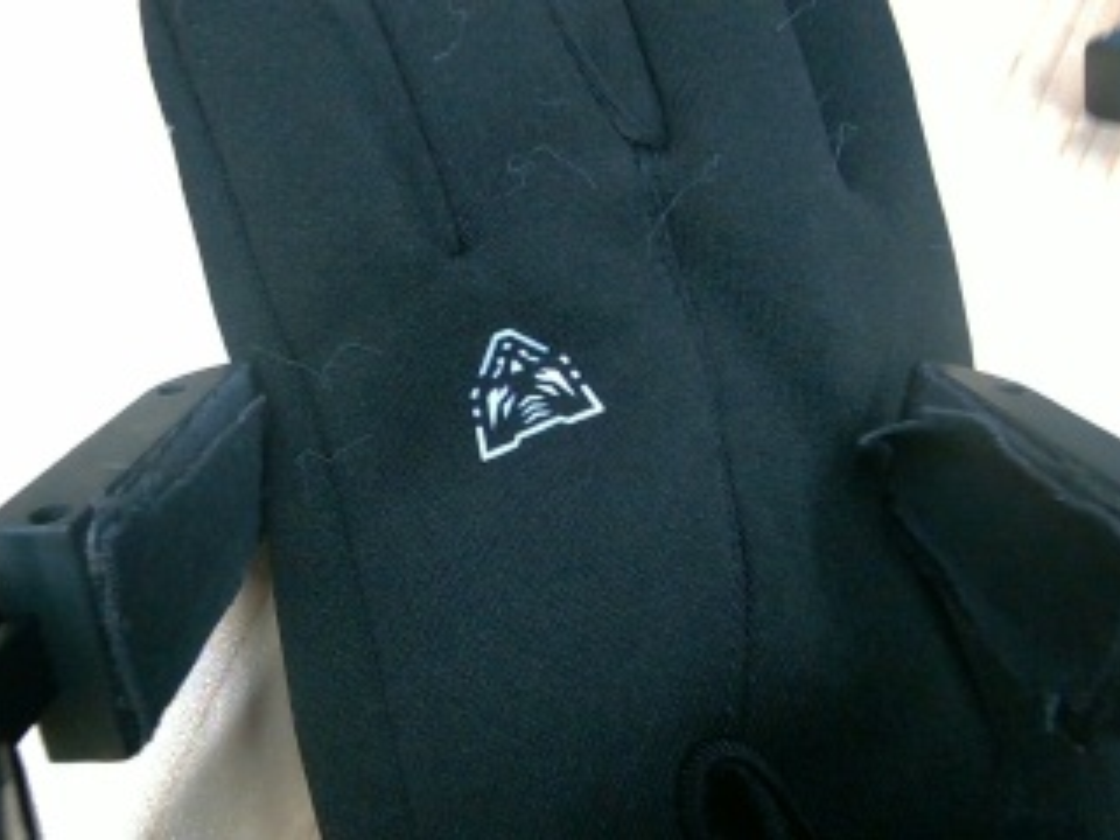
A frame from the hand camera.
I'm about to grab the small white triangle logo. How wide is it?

Best guess: 1.4 centimetres.

